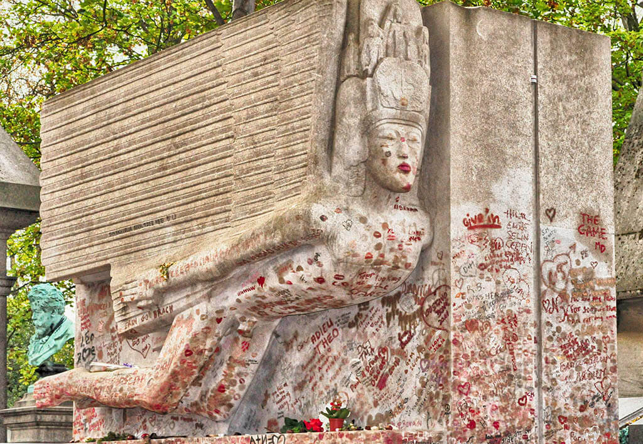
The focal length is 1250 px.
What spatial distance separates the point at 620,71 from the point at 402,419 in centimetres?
1124

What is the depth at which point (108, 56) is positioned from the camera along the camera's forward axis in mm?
19312

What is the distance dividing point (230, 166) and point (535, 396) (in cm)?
304

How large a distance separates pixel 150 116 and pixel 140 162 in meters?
0.41

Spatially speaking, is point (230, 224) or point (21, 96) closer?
point (230, 224)

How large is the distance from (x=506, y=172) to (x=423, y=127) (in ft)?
2.43

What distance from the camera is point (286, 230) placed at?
29.5 feet

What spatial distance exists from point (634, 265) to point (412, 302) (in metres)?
3.90

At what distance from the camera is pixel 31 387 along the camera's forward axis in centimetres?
1510

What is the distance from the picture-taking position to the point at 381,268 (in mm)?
8852

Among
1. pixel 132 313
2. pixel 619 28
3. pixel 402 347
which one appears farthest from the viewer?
pixel 619 28

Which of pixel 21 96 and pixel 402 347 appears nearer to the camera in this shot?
pixel 402 347

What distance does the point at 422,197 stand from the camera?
9133 millimetres

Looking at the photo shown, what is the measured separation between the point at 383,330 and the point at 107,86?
396cm

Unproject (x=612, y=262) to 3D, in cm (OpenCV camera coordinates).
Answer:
(226, 31, 968)

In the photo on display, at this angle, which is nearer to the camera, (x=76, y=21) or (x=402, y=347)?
(x=402, y=347)

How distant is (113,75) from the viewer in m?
11.5

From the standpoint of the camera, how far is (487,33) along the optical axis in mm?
9273

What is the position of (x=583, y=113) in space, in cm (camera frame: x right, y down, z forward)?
(203, -84, 968)

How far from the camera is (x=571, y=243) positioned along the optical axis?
9.48 metres

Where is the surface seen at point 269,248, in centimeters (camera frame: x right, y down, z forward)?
(-39, 20, 918)

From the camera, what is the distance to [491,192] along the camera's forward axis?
910cm

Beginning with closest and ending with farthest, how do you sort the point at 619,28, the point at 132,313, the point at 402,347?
the point at 402,347
the point at 132,313
the point at 619,28
